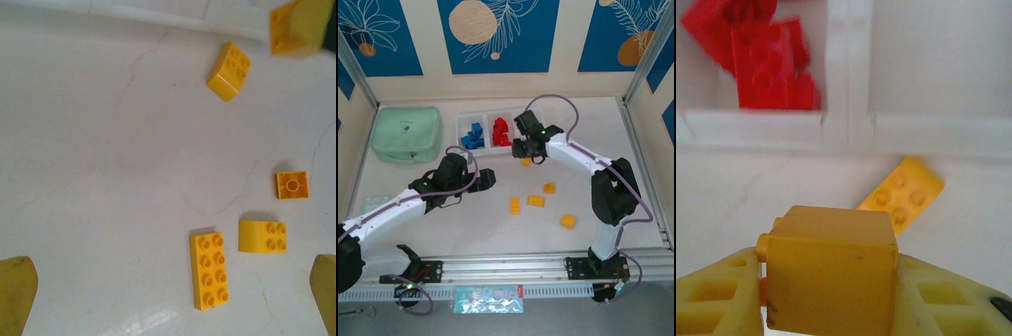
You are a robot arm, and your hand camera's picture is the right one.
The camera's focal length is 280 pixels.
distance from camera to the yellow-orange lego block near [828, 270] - 8.0 cm
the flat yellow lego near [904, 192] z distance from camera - 18.3 cm
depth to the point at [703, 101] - 19.6 cm
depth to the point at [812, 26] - 21.1 cm
